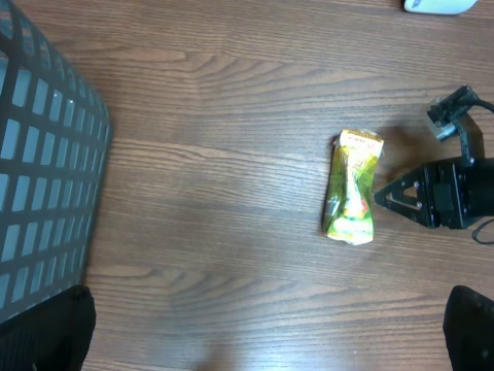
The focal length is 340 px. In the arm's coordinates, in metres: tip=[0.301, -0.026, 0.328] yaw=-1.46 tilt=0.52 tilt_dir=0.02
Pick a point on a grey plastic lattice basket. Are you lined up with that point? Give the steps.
Grey plastic lattice basket: pixel (23, 127)
Where the gripper would land: (248, 229)
Error right in the image ≈ -0.159 m
Error up in the image ≈ 0.081 m
Image right, in the arm's axes = (cos(yaw), sin(yaw)) = (cos(-1.46), sin(-1.46)) = (0.111, -0.994)
Image up, in the arm's axes = (-sin(yaw), cos(yaw)) = (0.994, 0.111)
Move = error right · image right + error up · image up = -0.159 · (0.111, -0.994) + 0.081 · (0.994, 0.111) = (0.063, 0.167) m
Target = tip + move = (0.301, -0.026) + (0.063, 0.167) = (0.364, 0.141) m
Length of the move = √(0.063² + 0.167²) = 0.178 m
Lined up (within 0.02 m)? 0.178 ≥ 0.02, so no
